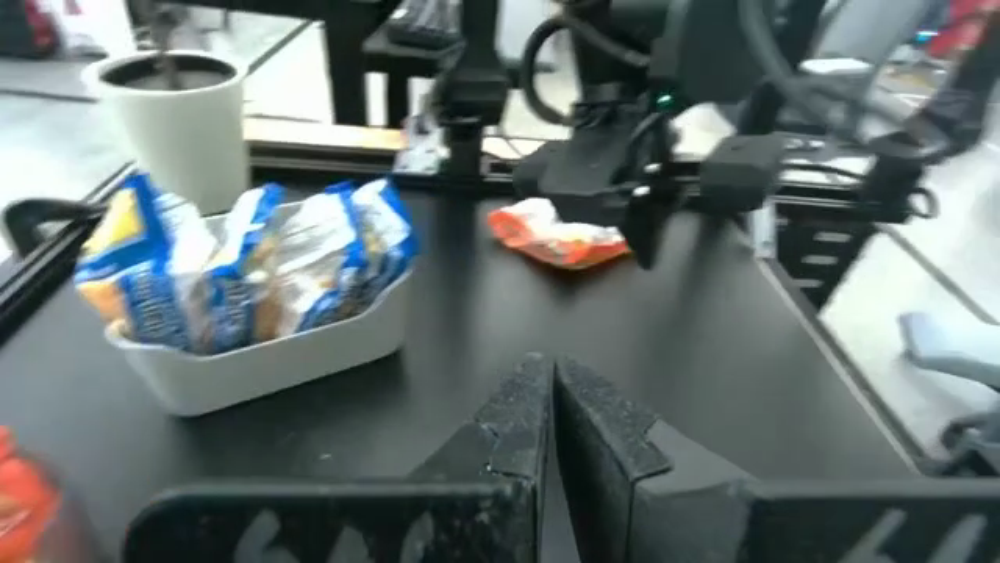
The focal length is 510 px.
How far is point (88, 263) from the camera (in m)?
0.321
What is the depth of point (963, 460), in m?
0.361
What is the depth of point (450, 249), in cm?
54.3
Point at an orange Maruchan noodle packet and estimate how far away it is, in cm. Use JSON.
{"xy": [571, 244], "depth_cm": 51.5}
